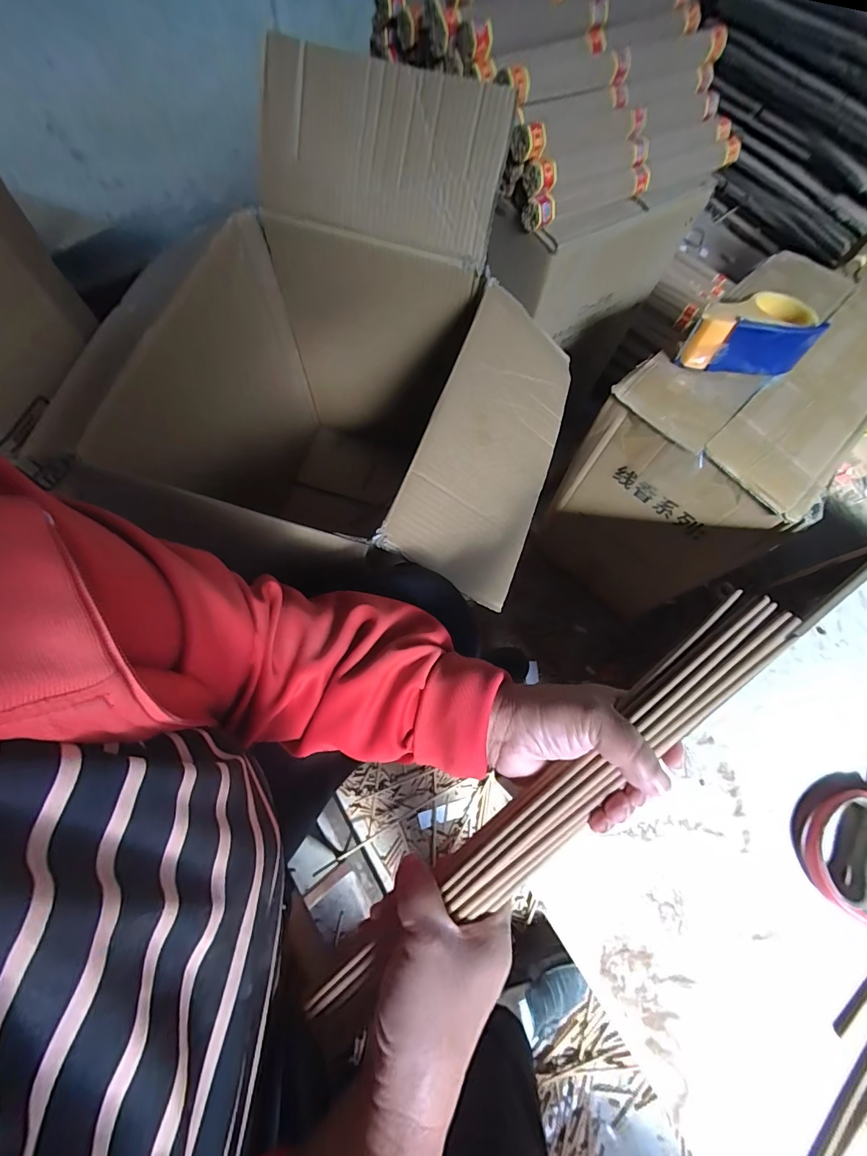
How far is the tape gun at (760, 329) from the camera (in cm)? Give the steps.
Edge pixels: (675, 361), (827, 322)
Real size ≈ 19.5 cm
Size in pixels = √((827 − 675)² + (361 − 322)²) = 157 px
Focal length ≈ 410 px
Depth = focal length × real size / size in pixels = 410 × 19.5 / 157 = 50.9 cm
